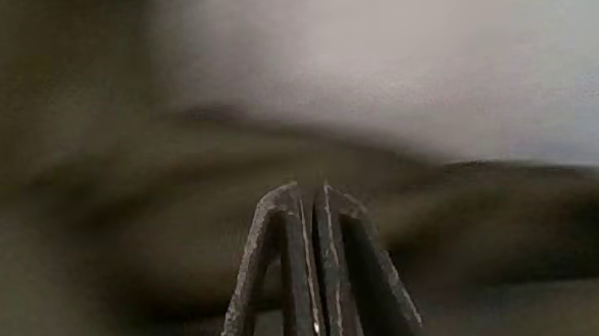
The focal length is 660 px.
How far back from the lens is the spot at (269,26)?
Its depth is about 20.9 cm.
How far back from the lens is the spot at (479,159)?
Its depth is about 20.3 cm.
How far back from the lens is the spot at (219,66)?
Its depth is about 21.0 cm.
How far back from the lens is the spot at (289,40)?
Its depth is about 20.8 cm.
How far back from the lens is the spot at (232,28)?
Its depth is about 21.0 cm.
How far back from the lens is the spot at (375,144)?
Its depth is about 20.5 cm.
